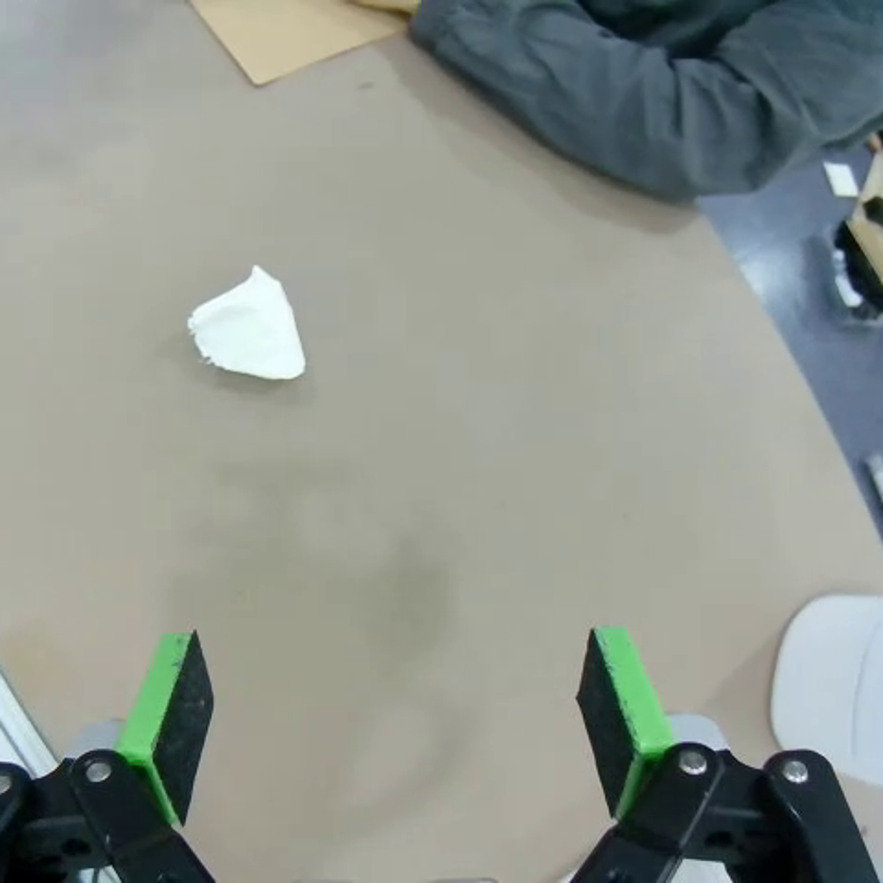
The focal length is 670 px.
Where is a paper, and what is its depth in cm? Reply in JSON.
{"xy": [245, 330], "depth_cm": 36.6}
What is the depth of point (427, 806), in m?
0.381
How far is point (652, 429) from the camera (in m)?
0.436
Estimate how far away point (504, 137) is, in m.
0.444
